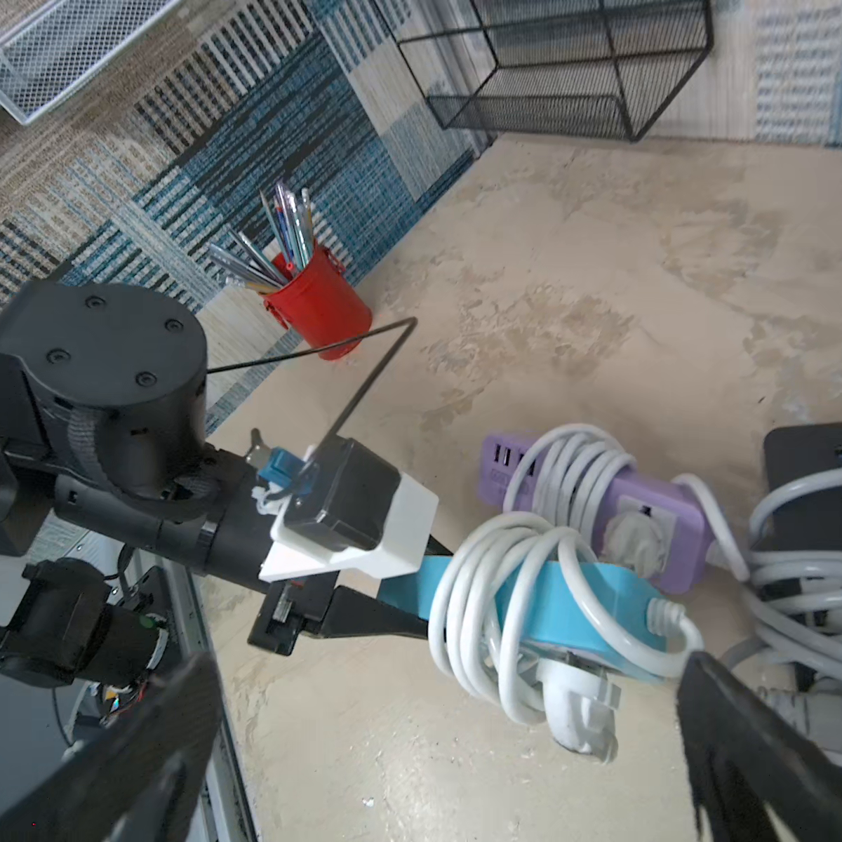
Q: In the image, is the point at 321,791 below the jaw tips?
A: Yes
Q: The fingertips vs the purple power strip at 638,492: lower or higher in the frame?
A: Lower
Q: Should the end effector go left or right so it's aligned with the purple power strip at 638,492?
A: Right
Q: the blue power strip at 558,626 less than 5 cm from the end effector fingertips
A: No
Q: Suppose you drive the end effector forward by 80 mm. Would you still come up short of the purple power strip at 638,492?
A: Yes
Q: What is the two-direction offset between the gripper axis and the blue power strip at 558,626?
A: Right by 4.3 cm, down by 6.9 cm
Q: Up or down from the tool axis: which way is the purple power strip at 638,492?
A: Down
